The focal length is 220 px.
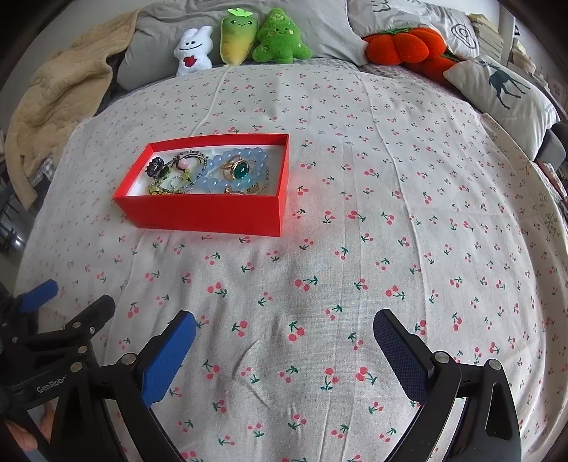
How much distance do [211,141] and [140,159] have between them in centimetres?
9.2

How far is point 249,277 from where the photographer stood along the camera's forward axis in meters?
0.189

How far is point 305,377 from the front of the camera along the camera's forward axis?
140 mm

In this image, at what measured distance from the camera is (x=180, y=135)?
29.4 cm

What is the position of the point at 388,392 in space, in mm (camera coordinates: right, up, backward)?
(79, -109, -129)

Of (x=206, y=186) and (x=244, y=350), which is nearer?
(x=244, y=350)

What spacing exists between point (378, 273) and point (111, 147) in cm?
53.0

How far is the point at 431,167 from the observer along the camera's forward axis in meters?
0.254

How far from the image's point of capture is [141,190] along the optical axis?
0.654 feet

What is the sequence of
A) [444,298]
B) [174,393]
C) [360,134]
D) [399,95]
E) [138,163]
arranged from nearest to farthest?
[174,393] < [444,298] < [138,163] < [360,134] < [399,95]

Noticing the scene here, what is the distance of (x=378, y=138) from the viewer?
285 mm

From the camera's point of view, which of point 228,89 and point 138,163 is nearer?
point 138,163

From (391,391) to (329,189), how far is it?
0.209 meters

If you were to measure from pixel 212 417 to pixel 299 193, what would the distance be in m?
0.230

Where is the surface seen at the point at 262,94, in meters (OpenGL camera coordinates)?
(-0.042, 0.284, -0.325)

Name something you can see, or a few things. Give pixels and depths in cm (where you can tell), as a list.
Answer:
- orange pumpkin (404, 44)
- deer-print pillow (503, 92)
- pale blue bead bracelet (248, 160)
- red open box (202, 213): 18.7 cm
- green tree (280, 37)
- yellow-green carrot (236, 38)

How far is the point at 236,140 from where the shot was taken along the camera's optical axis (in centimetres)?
21.3

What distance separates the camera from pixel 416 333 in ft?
0.507
